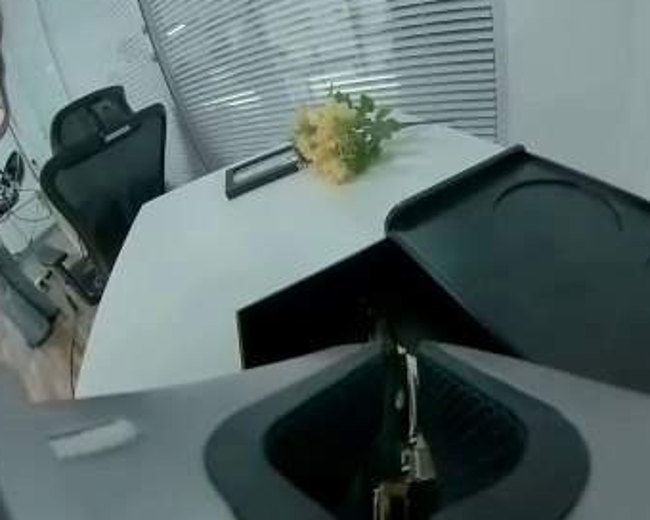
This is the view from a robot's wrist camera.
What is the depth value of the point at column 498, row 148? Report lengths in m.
I'd say 0.340 m.

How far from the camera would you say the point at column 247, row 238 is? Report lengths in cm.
Looks like 36.8 cm.

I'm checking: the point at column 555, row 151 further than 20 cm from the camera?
Yep.

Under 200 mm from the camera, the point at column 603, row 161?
Nope.

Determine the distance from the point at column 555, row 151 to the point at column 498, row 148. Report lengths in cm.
Somewhere around 35.7 cm.

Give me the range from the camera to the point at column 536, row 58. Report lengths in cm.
That's 40.1 cm.

